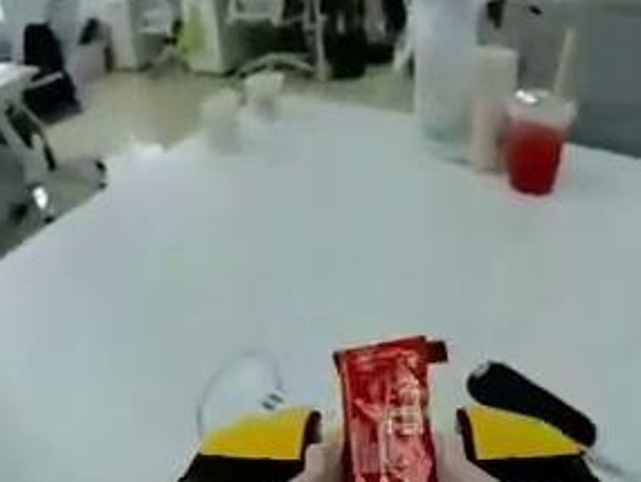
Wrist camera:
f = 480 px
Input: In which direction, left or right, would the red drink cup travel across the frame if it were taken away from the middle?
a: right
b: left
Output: a
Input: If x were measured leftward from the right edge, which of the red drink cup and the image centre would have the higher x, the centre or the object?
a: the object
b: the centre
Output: b
